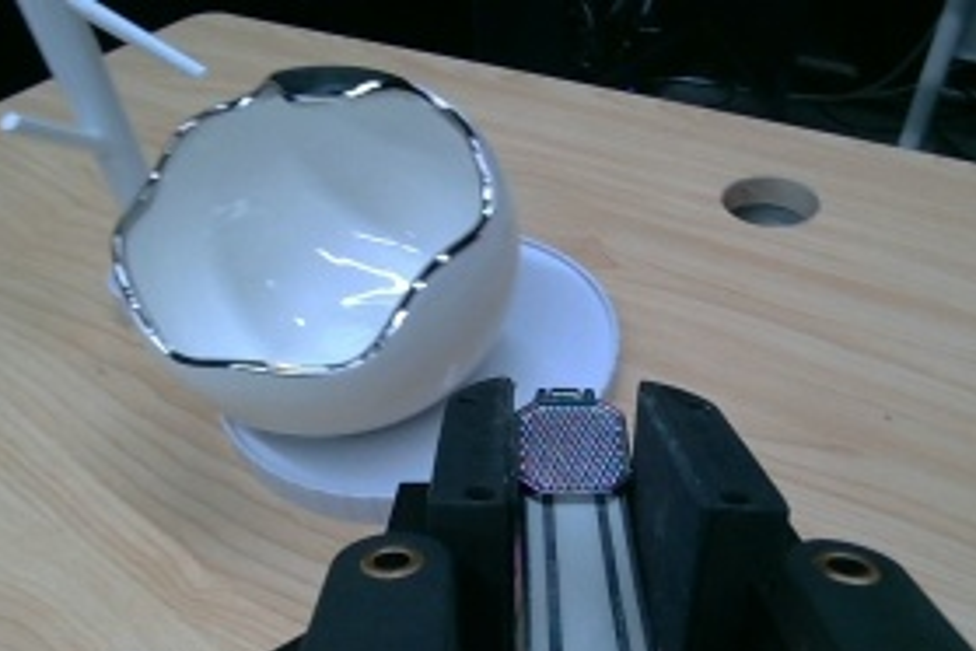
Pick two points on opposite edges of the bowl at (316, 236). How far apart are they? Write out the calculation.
Real size ≈ 13.3 cm
Edges: (238, 98), (409, 416)
Size in the image = √((409 − 238)² + (416 − 98)²) = 361 px
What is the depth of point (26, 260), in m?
0.41
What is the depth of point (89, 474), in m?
0.30
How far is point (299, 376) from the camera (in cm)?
22.9
